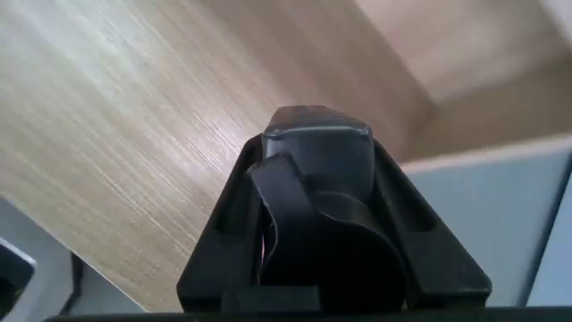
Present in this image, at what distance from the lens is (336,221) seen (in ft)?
0.236

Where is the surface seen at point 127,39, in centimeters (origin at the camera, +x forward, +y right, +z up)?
(31.2, -17.1, 12.7)

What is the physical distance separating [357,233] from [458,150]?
31.8cm

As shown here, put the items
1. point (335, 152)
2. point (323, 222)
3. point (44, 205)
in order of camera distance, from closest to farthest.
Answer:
point (323, 222) < point (335, 152) < point (44, 205)

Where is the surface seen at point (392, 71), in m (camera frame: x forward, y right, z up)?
(0.479, 0.175, 0.143)

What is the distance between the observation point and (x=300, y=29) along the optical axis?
416 millimetres

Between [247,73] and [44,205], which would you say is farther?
[247,73]

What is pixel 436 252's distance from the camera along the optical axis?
0.071 meters

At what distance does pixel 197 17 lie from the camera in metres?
0.351

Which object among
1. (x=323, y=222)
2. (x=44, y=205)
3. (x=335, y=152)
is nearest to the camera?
(x=323, y=222)

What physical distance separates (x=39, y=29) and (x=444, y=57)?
19.06 inches

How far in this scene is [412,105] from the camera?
19.04 inches

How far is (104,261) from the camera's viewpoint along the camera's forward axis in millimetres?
279

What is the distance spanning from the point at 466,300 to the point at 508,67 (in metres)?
0.415

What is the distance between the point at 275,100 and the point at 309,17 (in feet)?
0.481

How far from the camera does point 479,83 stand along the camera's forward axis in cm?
39.7

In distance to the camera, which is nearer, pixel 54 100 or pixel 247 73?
pixel 54 100

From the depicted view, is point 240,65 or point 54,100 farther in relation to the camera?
point 240,65

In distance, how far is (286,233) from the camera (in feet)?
0.242

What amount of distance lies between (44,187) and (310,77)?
32.5cm

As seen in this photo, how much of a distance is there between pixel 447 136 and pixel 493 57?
12.0 cm

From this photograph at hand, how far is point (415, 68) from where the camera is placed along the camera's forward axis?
0.457 meters

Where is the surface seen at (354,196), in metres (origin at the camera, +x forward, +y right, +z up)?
(0.095, 0.022, -0.012)
